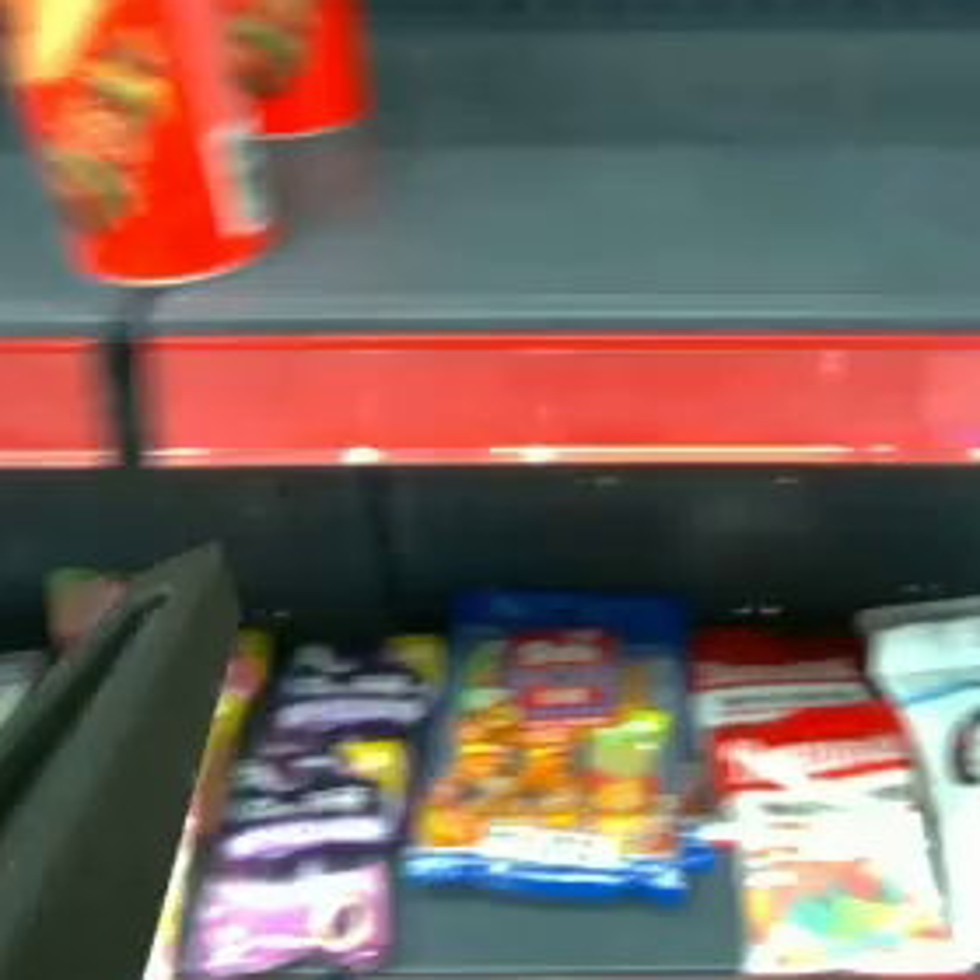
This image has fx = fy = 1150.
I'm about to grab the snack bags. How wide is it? Just about 0.160 m.
